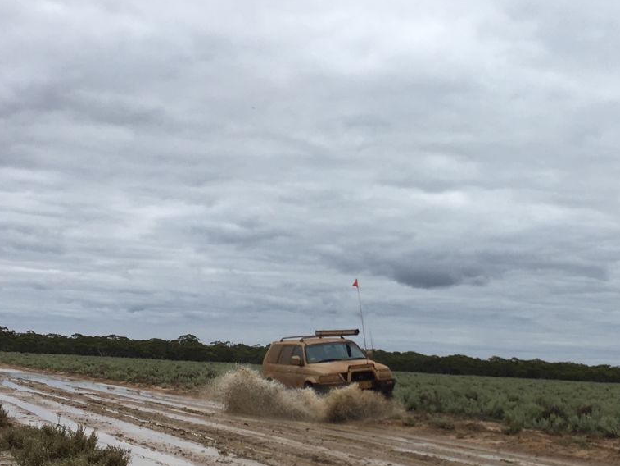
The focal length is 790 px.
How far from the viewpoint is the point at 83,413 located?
21.8m

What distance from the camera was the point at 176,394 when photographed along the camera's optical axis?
3159 centimetres

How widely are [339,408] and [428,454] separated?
7.07m

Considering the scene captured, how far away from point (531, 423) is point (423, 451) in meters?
6.23

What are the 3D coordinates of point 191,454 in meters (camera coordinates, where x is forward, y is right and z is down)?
(14.52, -2.13, 4.08)

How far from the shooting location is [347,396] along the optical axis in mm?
21454

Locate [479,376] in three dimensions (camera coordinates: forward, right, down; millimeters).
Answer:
(57346, 12723, 10786)

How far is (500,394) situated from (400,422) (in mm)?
8361

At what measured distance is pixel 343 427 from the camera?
19.6m

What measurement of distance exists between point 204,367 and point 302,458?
4402 centimetres

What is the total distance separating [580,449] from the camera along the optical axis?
626 inches

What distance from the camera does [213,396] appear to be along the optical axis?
86.8 feet

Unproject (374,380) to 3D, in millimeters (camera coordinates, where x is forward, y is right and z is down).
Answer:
(22360, 1886, 4265)

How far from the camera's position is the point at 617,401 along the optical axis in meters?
25.8

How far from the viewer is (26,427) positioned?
615 inches

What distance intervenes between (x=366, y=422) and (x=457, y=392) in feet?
27.7

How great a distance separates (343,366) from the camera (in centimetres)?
2250

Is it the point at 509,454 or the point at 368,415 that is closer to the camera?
the point at 509,454

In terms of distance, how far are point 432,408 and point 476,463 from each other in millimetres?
11473
